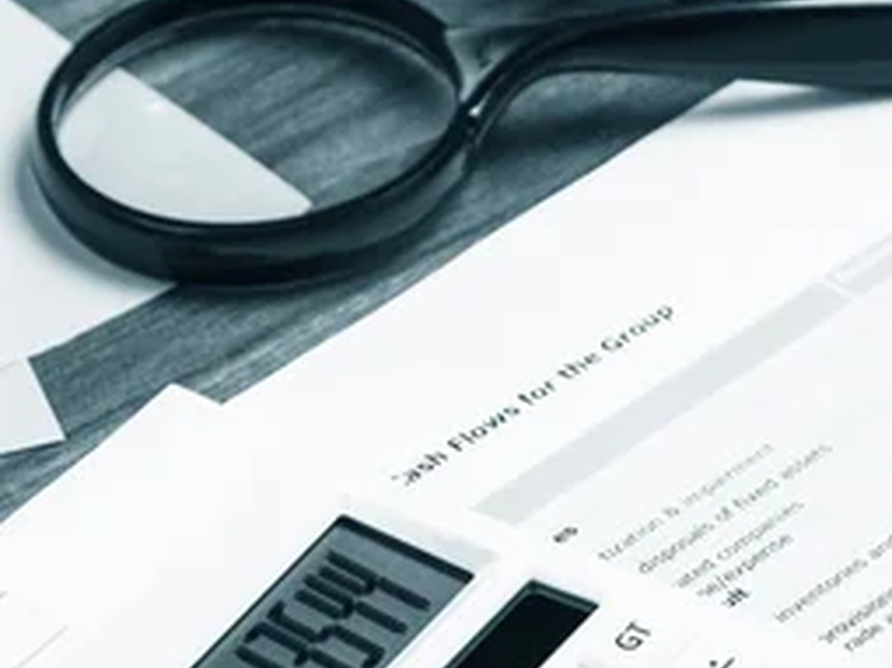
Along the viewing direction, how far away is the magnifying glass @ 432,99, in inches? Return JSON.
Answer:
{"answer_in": 32.3}
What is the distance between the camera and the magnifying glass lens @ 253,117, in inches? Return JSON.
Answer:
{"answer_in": 32.2}
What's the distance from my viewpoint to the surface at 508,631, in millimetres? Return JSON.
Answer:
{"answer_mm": 721}
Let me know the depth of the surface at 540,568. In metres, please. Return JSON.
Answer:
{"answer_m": 0.726}
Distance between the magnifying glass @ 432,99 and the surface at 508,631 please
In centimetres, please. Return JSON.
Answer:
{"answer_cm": 13.8}
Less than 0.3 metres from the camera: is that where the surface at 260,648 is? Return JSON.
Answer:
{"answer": false}
